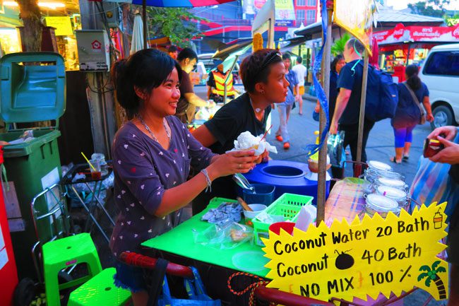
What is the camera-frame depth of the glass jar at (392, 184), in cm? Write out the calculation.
Edges: (374, 180), (407, 186)
True size parallel to the image plane ≈ 21.7 cm
Size in the image = √((407 - 374)² + (186 - 180)²) = 34 px
Focal length ≈ 320 px
Distance from the camera = focal length × true size / size in the image = 320 × 21.7 / 34 = 204.2 cm
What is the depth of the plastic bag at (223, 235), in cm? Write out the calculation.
Edges: (193, 239), (253, 233)
True size parallel to the image plane ≈ 30.6 cm
Size in the image = √((253 - 193)² + (239 - 233)²) = 60 px
Distance from the camera = focal length × true size / size in the image = 320 × 30.6 / 60 = 163.2 cm
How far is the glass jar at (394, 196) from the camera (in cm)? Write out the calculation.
Edges: (377, 186), (407, 203)
True size parallel to the image plane ≈ 20.8 cm
Size in the image = √((407 - 377)² + (203 - 186)²) = 34 px
Distance from the camera = focal length × true size / size in the image = 320 × 20.8 / 34 = 195.8 cm
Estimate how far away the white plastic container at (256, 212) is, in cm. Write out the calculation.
Edges: (245, 218), (263, 204)
True size parallel to the image plane ≈ 12.8 cm
Size in the image = √((263 - 245)² + (218 - 204)²) = 23 px
Distance from the camera = focal length × true size / size in the image = 320 × 12.8 / 23 = 178.1 cm
